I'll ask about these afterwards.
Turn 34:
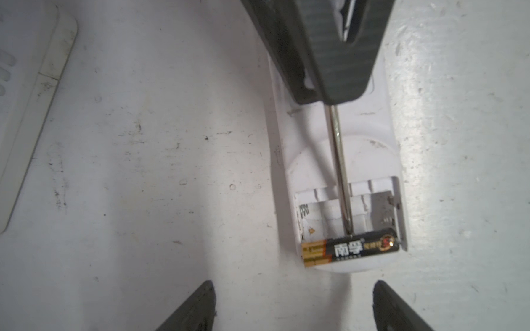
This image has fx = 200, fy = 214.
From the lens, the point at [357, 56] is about 6.0cm away.
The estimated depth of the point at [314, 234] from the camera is 10.4cm.
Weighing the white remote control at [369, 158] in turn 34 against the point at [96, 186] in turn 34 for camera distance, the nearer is the white remote control at [369, 158] in turn 34.
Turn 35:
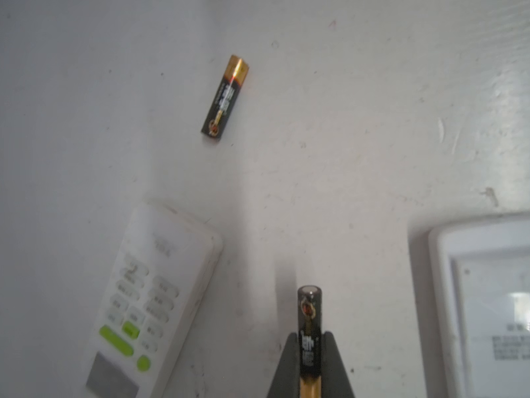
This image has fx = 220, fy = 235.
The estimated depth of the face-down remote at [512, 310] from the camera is 7.5cm.
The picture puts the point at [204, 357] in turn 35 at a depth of 14.6cm.
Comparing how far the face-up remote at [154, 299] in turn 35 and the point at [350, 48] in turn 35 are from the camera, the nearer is the point at [350, 48] in turn 35.
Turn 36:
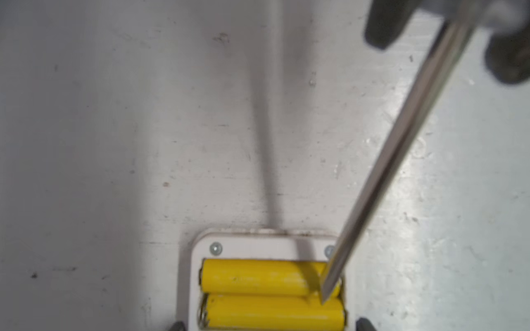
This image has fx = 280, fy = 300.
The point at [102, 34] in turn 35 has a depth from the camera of 18.4cm.
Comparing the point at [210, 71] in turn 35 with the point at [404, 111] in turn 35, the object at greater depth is the point at [210, 71] in turn 35.
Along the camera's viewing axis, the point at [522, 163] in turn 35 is 8.2cm out.
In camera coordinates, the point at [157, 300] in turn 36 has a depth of 9.5cm.
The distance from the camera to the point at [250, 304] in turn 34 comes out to 11.9cm.
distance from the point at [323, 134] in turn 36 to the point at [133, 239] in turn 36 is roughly 7.7cm
